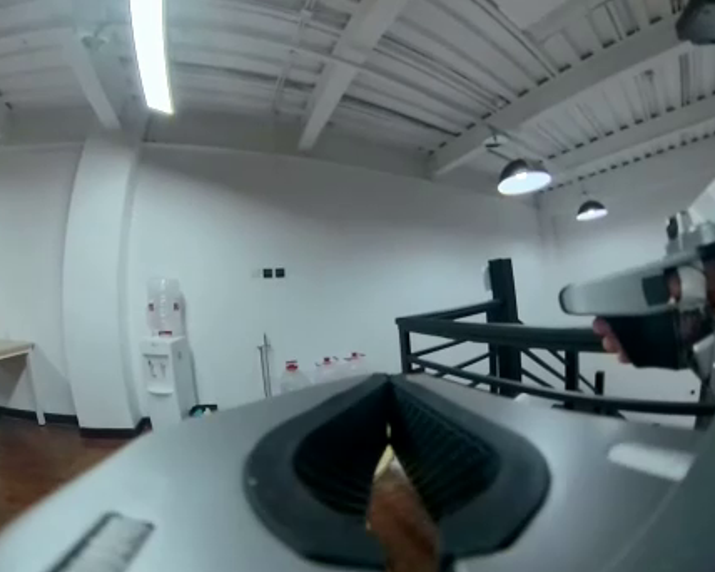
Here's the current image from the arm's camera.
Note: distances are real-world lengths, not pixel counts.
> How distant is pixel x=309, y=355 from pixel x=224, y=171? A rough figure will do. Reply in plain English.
The segment joining pixel x=224, y=171 and pixel x=309, y=355 has a length of 188 cm.
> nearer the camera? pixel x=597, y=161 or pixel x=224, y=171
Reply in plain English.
Between pixel x=597, y=161 and pixel x=224, y=171, the one more in the foreground is pixel x=224, y=171.
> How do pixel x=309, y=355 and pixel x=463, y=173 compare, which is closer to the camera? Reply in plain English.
Between pixel x=309, y=355 and pixel x=463, y=173, the lens is nearest to pixel x=309, y=355.
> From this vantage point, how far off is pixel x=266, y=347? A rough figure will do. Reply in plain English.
The camera depth at pixel x=266, y=347 is 218 cm.
